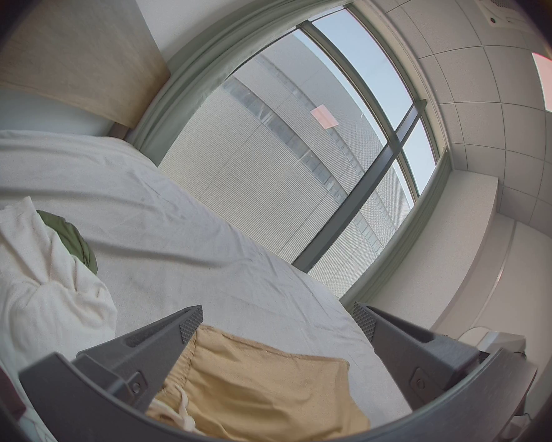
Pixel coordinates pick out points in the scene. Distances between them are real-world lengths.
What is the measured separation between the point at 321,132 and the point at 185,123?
99.3cm

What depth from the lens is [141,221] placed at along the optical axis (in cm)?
33.3

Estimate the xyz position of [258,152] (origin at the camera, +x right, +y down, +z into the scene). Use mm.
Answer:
(-124, -485, 1095)

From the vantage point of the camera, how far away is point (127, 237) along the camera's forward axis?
0.848 feet

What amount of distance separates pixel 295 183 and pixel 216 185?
0.597 metres

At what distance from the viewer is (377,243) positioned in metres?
1.606

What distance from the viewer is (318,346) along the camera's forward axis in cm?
42.6

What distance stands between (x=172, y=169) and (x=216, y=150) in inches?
12.50

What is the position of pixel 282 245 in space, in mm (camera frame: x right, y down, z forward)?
(55, 210, 1374)

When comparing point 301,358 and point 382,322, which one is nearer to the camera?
point 382,322

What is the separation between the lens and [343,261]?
151.7cm

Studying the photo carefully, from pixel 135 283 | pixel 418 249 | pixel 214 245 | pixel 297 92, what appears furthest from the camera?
pixel 418 249

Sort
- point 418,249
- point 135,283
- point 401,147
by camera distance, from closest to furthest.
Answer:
point 135,283, point 401,147, point 418,249

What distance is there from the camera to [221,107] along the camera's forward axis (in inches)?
36.21

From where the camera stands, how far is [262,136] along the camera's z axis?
107.0 cm

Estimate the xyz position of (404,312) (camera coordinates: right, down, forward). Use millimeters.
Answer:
(1398, 982, 1307)

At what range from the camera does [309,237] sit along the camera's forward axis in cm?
144.6

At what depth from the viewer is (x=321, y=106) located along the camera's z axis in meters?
1.127

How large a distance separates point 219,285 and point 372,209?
1.568 meters

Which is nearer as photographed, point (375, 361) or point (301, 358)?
point (301, 358)

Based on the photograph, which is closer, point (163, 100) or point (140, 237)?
point (140, 237)

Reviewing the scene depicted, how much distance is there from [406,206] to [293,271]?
1.667m

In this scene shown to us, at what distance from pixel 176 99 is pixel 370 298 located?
2.485m
